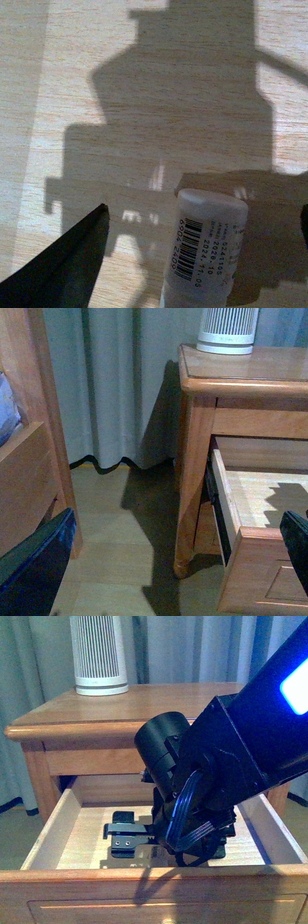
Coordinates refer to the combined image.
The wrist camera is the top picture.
Question: What move in the gripper's own frame would carry the fingertips to the medicine bottle located at [205, 251] (millimetres)?
Answer: Right: 0 millimetres, down: 5 millimetres, back: 13 millimetres.

